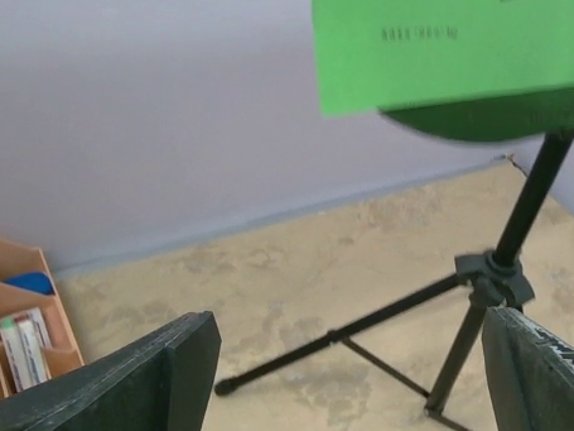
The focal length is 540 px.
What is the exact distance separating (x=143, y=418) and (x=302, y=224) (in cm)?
70.8

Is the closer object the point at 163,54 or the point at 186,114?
the point at 163,54

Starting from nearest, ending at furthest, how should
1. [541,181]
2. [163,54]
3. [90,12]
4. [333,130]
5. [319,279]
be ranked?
[541,181]
[90,12]
[163,54]
[319,279]
[333,130]

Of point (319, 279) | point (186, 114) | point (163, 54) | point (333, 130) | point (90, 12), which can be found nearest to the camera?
point (90, 12)

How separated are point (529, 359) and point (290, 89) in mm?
639

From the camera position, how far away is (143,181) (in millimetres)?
710

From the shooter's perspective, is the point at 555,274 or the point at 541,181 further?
the point at 555,274

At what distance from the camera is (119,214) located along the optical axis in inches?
28.50

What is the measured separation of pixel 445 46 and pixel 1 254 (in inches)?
24.39

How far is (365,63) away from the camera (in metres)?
0.165

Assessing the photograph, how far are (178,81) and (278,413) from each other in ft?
1.265

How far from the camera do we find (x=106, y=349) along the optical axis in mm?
637

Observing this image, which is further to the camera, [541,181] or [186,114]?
[186,114]

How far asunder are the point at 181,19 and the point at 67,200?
24.9 cm

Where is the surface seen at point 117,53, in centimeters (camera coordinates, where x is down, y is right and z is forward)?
(-16.7, -17.1, 60.2)

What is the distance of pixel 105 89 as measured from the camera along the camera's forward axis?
2.037 feet

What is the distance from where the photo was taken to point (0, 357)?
0.530 m

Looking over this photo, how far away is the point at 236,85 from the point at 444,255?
0.377m

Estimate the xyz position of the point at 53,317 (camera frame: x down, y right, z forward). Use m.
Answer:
(0.109, -0.244, 0.621)

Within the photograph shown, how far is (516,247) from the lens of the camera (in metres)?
0.399

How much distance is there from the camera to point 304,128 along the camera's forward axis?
0.765 meters

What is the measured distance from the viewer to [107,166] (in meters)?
0.677

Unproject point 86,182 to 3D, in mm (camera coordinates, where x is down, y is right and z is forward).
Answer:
(-38, -229, 679)
